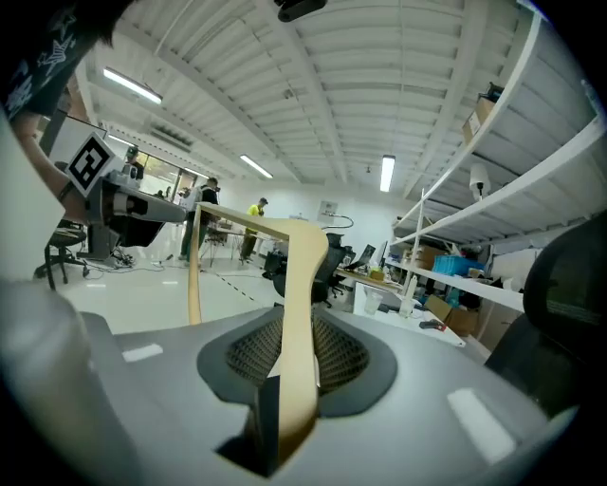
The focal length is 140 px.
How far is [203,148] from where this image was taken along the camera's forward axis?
317.1cm

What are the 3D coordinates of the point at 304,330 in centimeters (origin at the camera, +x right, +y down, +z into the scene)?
(0.3, 6.7, 9.5)

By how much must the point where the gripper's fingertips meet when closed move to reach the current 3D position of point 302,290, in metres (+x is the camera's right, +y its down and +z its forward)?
(0.008, -0.010, 0.008)

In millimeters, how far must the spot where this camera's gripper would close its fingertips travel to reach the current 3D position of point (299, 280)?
23

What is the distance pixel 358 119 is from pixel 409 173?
155.8cm

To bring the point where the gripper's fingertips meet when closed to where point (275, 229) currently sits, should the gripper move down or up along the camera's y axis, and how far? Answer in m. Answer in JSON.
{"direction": "up", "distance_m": 0.065}

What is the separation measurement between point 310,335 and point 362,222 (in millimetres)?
3456

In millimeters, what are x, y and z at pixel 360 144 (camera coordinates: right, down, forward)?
(1009, -1600, 2067)

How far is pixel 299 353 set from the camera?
0.084 metres

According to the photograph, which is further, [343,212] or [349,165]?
[343,212]

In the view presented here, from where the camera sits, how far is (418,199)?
277.7 cm

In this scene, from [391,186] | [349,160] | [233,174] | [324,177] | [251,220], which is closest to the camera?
[251,220]

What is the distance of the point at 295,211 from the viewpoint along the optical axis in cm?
391.0

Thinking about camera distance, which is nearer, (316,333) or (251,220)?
(316,333)

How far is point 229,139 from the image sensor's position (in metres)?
2.715

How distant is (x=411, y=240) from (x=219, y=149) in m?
4.568

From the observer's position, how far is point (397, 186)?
2.909m

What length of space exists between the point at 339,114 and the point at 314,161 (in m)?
1.500

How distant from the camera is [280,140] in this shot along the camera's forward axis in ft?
8.352

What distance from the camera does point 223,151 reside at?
10.381ft

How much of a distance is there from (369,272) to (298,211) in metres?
2.669

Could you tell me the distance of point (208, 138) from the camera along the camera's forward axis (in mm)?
2673

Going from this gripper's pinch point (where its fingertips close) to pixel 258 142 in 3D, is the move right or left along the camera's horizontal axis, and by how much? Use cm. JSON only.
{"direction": "left", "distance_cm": 94.1}

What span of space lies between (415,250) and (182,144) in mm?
5569

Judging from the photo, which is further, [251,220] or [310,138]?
[310,138]

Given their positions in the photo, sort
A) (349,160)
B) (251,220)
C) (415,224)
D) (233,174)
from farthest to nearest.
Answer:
(233,174), (349,160), (415,224), (251,220)

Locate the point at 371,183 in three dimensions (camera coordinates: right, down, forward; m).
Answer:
(1.754, -1.391, 3.248)
